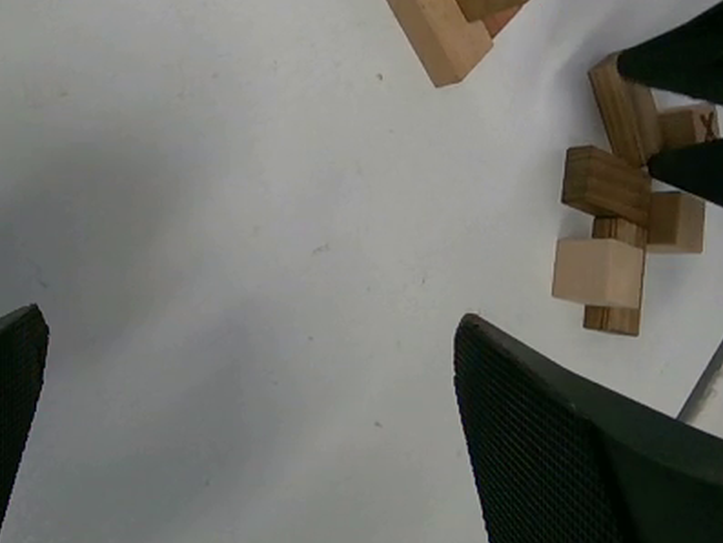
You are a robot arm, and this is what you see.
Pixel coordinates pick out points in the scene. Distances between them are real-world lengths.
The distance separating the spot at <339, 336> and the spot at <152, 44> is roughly 13.0 cm.
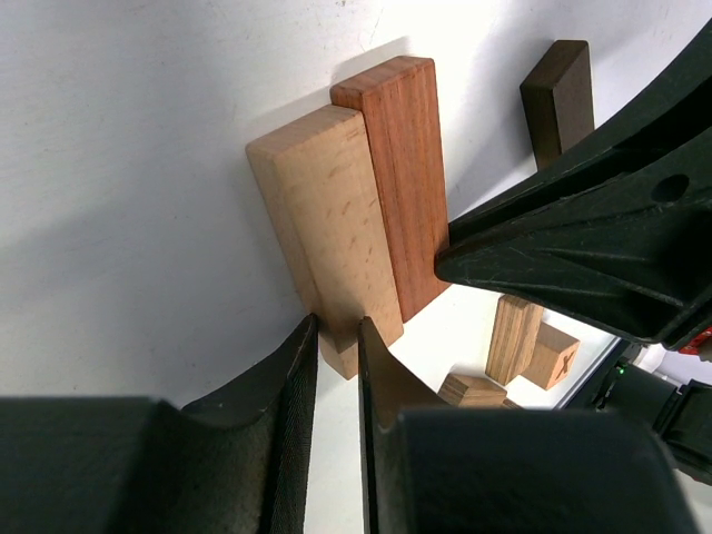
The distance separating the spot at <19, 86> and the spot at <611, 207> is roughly 14.0 cm.
